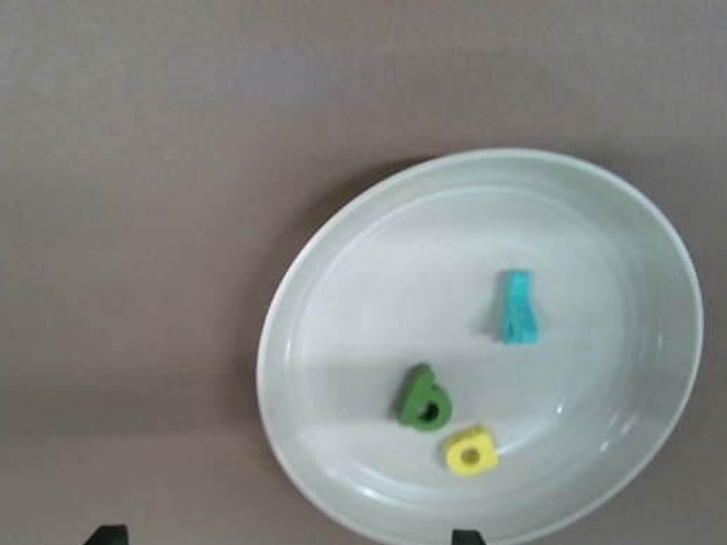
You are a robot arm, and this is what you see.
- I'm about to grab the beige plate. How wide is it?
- Close to 0.196 m.
